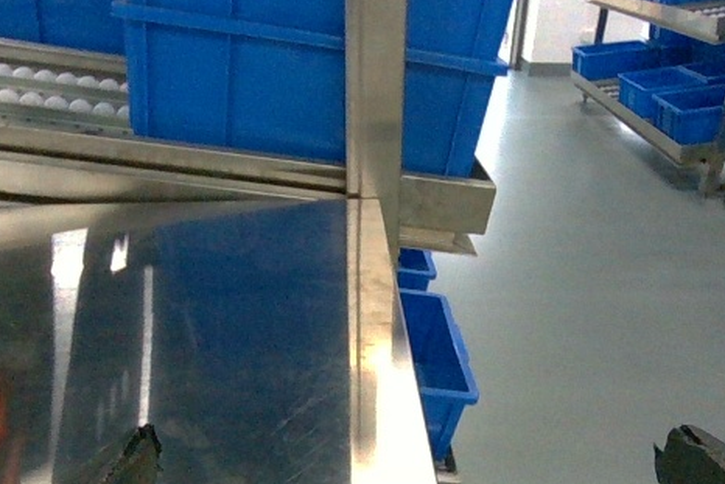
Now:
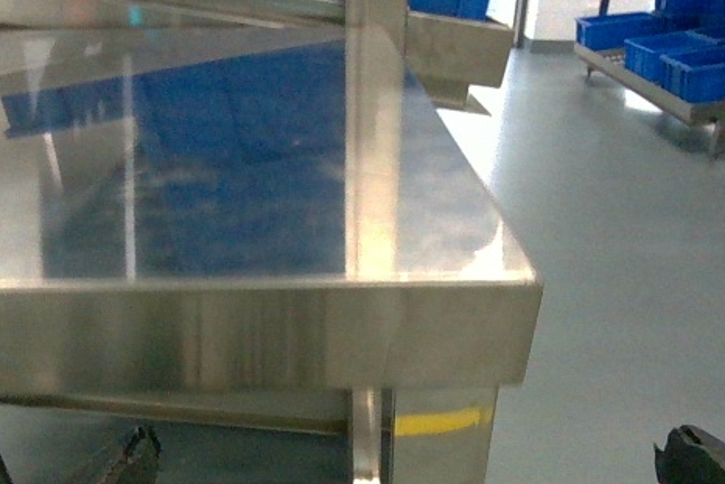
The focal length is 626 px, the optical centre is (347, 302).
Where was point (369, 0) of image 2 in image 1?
[367, 171]
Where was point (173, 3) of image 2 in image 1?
[195, 172]
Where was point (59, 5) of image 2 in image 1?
[97, 180]
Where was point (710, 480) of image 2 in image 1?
on the gripper
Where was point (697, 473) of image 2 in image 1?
on the gripper
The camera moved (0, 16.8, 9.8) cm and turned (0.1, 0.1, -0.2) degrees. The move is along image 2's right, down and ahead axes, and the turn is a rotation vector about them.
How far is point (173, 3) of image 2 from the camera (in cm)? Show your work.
In image 1: (195, 172)
Lens distortion: small
Corrected for the turn = (195, 172) rotated by (-0.1, -0.1, 0.2) degrees = (194, 173)
Shift in y = 173 - 3 = 170 px
Pixels from centre = 173 - 302 = -129 px
Depth = (focal length * move down - pixels from centre * move ahead) / shift = (626 * 16.8 - (-129) * 9.8) / 170 = (10516.8 - (-1264.2)) / 170 = 11781 / 170 = 69.3 cm
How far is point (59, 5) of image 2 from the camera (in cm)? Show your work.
In image 1: (97, 180)
Lens distortion: small
Corrected for the turn = (97, 180) rotated by (-0.1, -0.1, 0.2) degrees = (96, 180)
Shift in y = 180 - 5 = 175 px
Pixels from centre = 180 - 302 = -122 px
Depth = (focal length * move down - pixels from centre * move ahead) / shift = (626 * 16.8 - (-122) * 9.8) / 175 = (10516.8 - (-1195.6)) / 175 = 11712.4 / 175 = 66.9 cm
